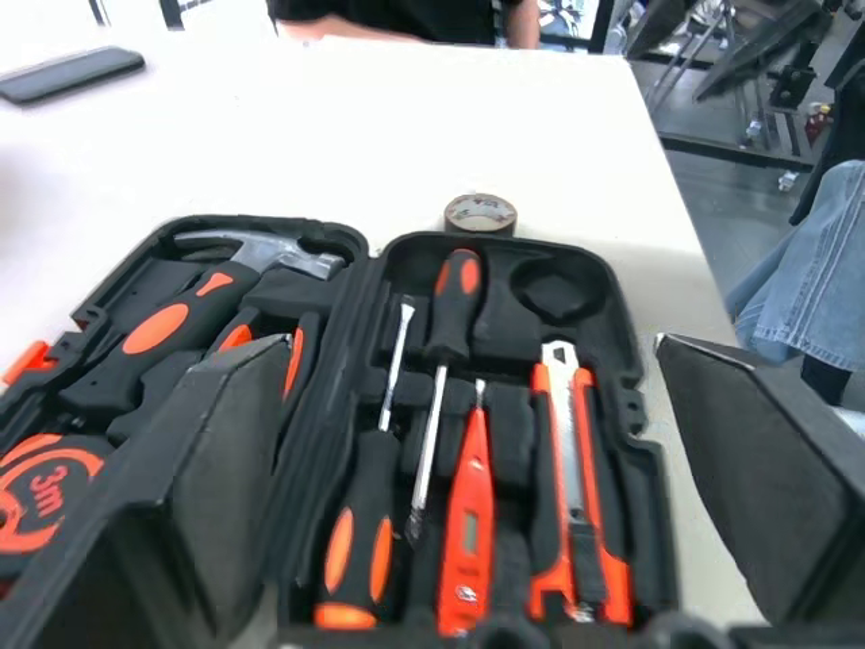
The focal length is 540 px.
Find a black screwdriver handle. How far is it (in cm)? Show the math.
Location: (457, 284)
Opposite edges: (432, 302), (475, 309)
Size in pixels = √((475 - 432)² + (309 - 302)²) = 44 px
True size ≈ 2.4 cm
Depth = focal length × true size / size in pixels = 540 × 2.4 / 44 = 29.5 cm
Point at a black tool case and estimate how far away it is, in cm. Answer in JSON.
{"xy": [208, 510], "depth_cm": 6.7}
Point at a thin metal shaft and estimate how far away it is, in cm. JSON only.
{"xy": [407, 310], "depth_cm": 30.0}
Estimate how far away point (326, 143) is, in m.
0.487
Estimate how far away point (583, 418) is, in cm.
24.8
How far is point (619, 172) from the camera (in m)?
0.463
